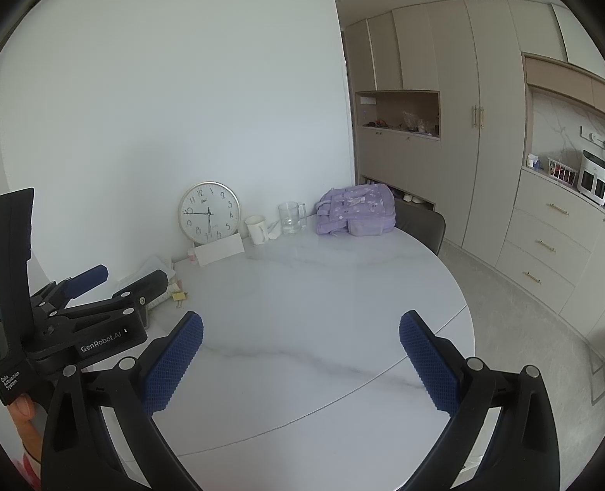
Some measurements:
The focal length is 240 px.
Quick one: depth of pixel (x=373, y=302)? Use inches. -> 25.3
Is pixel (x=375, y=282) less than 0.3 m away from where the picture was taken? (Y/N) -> N
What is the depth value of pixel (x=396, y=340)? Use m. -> 0.523
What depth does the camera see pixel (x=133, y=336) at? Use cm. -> 9.8
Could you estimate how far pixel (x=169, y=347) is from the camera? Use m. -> 0.084
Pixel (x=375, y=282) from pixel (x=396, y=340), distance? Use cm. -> 22.1
